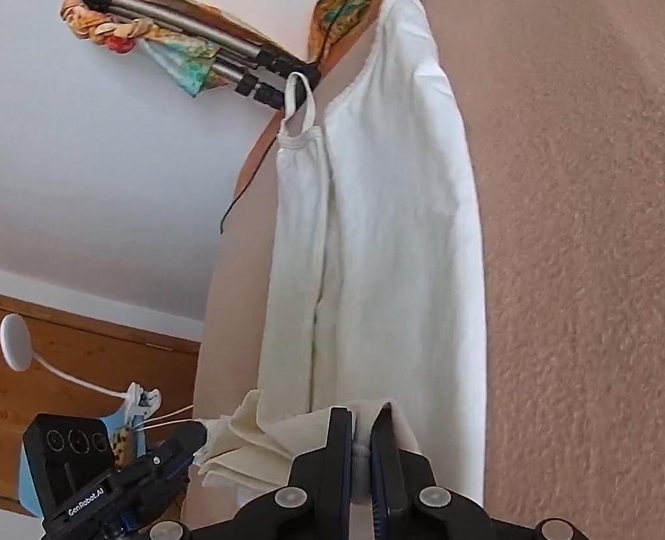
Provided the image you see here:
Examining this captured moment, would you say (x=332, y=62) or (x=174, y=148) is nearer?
(x=332, y=62)

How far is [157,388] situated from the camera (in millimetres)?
1495

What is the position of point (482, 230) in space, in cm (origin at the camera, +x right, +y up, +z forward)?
(5.7, 1.6, 14.7)

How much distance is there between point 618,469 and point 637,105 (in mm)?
115

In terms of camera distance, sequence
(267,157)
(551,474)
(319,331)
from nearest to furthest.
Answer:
(551,474) → (319,331) → (267,157)

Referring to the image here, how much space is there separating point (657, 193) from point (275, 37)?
1.548 feet

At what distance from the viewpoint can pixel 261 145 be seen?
0.597 m

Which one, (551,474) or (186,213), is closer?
(551,474)

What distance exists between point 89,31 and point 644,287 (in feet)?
1.716

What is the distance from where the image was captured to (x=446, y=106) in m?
0.179

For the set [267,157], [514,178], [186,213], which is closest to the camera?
[514,178]

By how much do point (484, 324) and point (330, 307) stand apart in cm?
10.4

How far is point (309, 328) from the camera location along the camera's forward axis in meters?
0.236

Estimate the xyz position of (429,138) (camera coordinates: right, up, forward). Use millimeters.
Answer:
(45, 64, 181)

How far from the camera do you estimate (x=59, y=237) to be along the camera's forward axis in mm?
1003

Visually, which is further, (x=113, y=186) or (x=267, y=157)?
(x=113, y=186)

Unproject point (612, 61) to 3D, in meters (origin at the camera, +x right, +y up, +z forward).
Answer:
(0.101, 0.083, 0.109)

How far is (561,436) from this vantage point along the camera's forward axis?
0.094 meters

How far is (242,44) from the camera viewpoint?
1.308 ft

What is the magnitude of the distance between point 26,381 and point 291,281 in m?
1.451

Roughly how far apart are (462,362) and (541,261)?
0.044m

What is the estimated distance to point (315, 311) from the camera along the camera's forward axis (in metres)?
0.235

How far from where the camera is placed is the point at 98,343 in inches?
56.95
